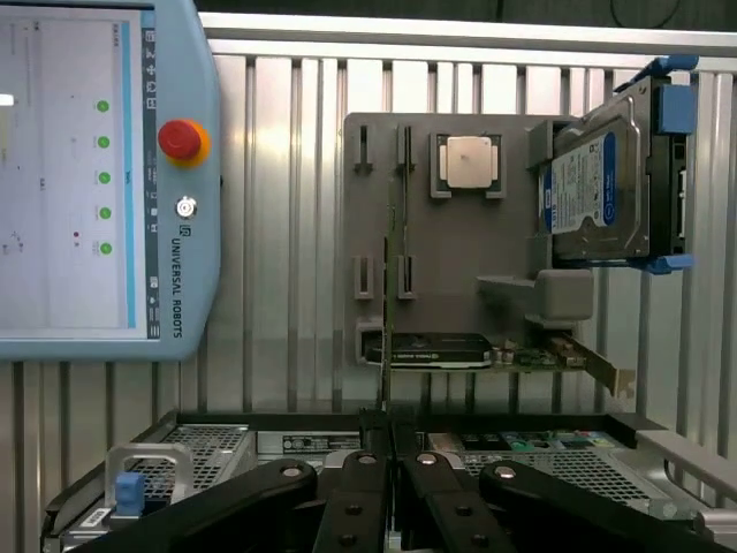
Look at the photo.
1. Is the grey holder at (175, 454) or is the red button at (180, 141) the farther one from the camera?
red button
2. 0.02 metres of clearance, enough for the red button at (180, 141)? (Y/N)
N
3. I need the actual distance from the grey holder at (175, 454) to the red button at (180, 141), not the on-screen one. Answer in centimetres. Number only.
21.9
